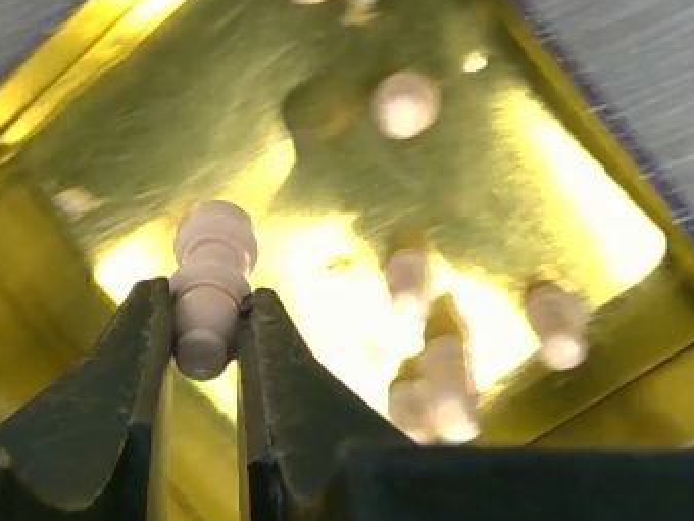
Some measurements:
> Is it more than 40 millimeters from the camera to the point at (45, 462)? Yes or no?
Yes.
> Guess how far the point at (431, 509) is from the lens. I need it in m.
0.03 meters.
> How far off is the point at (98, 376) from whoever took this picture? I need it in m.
0.10 meters.
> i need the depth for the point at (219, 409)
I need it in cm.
27 centimeters.
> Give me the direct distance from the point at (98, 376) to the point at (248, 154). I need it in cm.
16 centimeters.
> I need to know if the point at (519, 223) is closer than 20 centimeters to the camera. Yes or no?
No.
